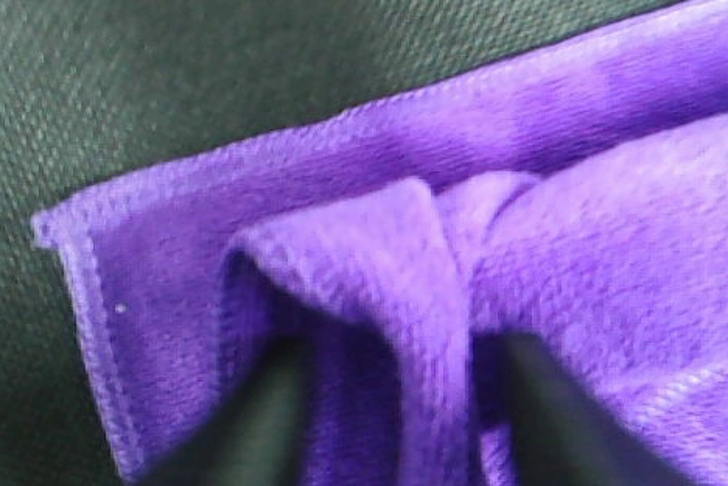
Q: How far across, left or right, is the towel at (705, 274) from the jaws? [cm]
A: right 4.8
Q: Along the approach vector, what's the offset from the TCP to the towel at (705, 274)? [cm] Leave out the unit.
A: 0.8
